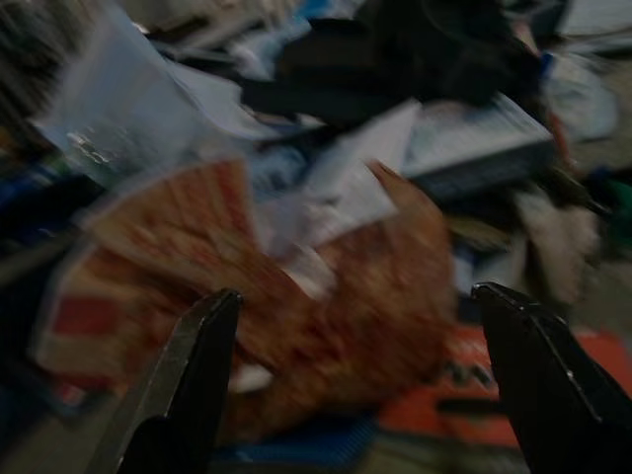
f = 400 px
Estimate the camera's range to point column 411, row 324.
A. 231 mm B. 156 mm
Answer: B
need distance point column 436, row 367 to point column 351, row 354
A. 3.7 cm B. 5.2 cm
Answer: A
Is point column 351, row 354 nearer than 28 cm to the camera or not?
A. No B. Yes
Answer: B
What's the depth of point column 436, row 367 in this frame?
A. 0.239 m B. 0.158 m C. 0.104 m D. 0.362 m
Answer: B
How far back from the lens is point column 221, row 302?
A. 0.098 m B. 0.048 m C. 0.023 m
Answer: A
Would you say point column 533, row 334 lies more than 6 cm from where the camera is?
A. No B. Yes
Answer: B
